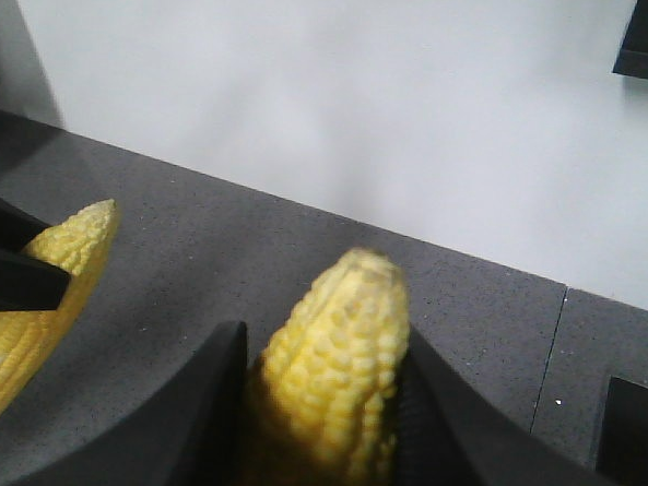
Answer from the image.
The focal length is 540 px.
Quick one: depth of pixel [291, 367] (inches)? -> 3.8in
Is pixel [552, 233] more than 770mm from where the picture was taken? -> Nope
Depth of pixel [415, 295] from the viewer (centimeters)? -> 64.9cm
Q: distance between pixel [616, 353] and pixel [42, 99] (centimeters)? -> 91.8cm
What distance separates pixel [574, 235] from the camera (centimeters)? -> 60.2cm
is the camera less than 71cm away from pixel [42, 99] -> Nope
